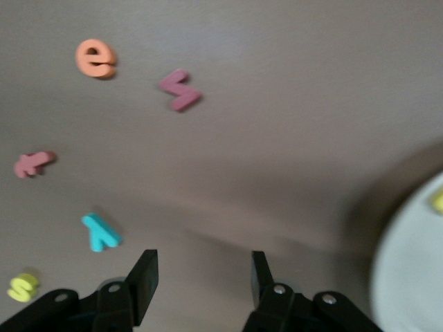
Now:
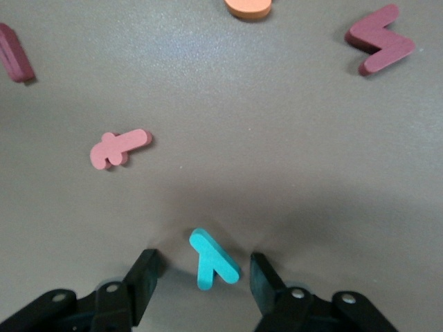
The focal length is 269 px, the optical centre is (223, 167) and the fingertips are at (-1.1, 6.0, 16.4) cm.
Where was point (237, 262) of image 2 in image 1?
[118, 234]
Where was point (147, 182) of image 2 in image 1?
[55, 184]
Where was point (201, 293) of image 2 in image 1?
[96, 254]
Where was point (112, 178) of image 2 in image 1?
[31, 183]
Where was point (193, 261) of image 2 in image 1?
[85, 234]
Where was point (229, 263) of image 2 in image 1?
[110, 234]
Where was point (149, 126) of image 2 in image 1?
[52, 148]
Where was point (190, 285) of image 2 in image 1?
[85, 249]
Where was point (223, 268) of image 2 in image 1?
[106, 237]
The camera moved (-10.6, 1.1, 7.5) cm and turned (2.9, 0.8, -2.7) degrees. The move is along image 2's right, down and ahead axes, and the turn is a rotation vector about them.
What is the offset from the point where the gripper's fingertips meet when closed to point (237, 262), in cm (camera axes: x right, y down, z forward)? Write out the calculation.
In image 1: (118, 234)
Lens distortion: small
Without the rotation = (118, 234) rotated by (-2.9, -0.8, 2.7) degrees = (109, 244)
Shift in x = 109 - 237 = -128 px
Pixels from centre = 109 - 223 = -114 px
Depth = (focal length × move right - pixels from centre × move ahead) / shift = (269 × (-10.6) - (-114) × 7.5) / (-128) = (-2851.4 - (-855)) / (-128) = -1996.4 / (-128) = 15.6 cm
Right of the camera = (x - centre x) × depth / focal length = (237 - 223) × 15.6 / 269 = 0.8 cm
Down from the camera = (y - centre y) × depth / focal length = (262 - 167) × 15.6 / 269 = 5.5 cm
From the fingertips = (right, down, depth) - fingertips = (0.8, 5.5, 15.6) - (-1.1, 6.0, 16.4) = (1.9, -0.5, -0.8) cm
Between the fingers? yes
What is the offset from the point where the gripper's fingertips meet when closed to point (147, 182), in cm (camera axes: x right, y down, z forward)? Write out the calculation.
In image 1: (55, 184)
Lens distortion: small
Without the rotation = (55, 184) rotated by (-2.9, -0.8, 2.7) degrees = (48, 190)
Shift in x = 48 - 147 = -99 px
Pixels from centre = 48 - 223 = -175 px
Depth = (focal length × move right - pixels from centre × move ahead) / shift = (269 × (-10.6) - (-175) × 7.5) / (-99) = (-2851.4 - (-1312.5)) / (-99) = -1538.9 / (-99) = 15.5 cm
Right of the camera = (x - centre x) × depth / focal length = (147 - 223) × 15.5 / 269 = -4.4 cm
Down from the camera = (y - centre y) × depth / focal length = (182 - 167) × 15.5 / 269 = 0.9 cm
From the fingertips = (right, down, depth) - fingertips = (-4.4, 0.9, 15.5) - (-1.1, 6.0, 16.4) = (-3.3, -5.1, -0.9) cm
Between the fingers? no
